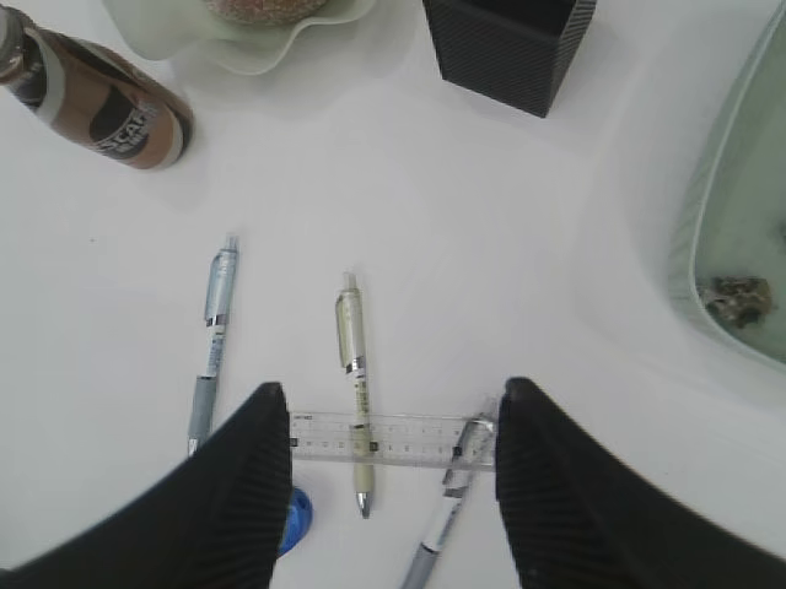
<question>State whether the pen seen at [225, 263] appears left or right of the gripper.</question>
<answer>Left.</answer>
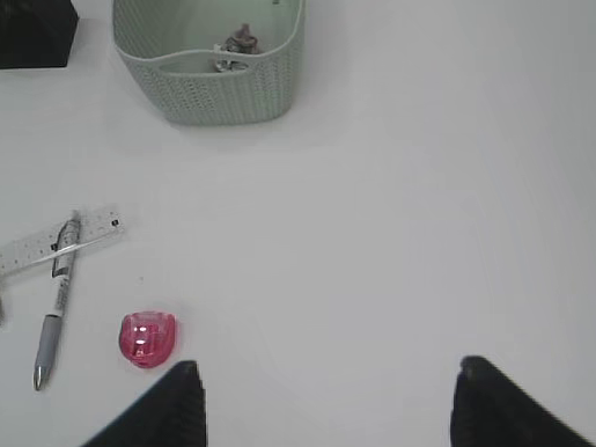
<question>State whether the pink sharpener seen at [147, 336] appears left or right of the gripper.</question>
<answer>Left.</answer>
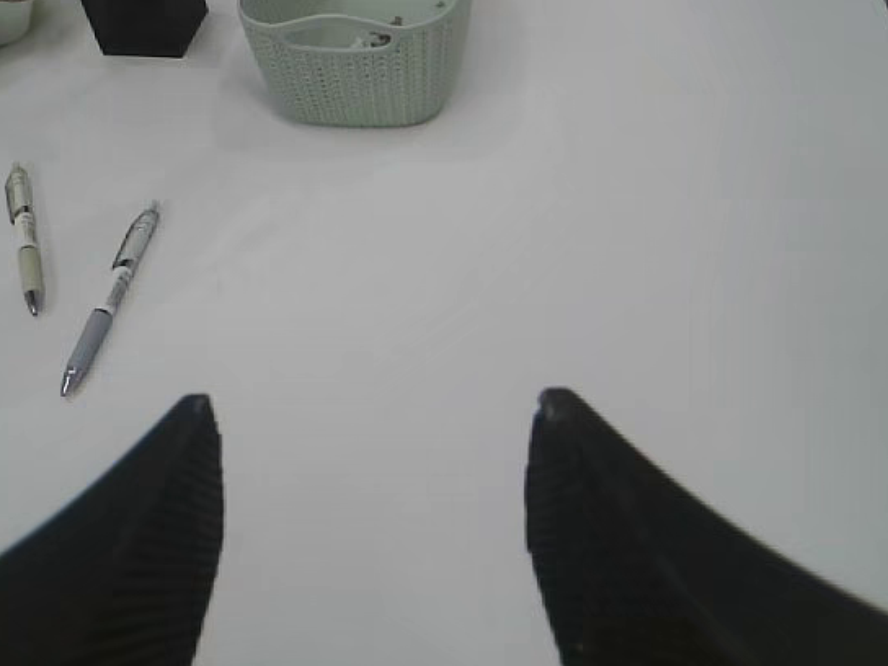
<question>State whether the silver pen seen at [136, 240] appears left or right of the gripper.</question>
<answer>Left.</answer>
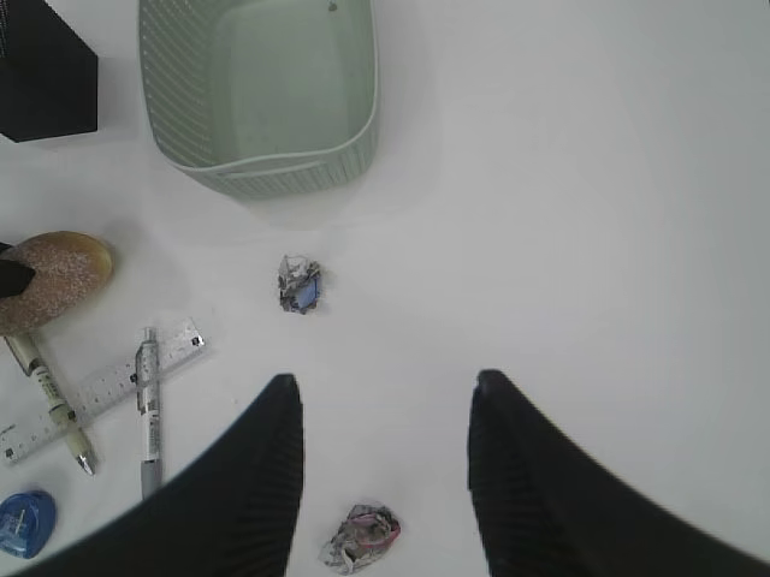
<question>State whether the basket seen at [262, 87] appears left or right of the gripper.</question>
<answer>Left.</answer>
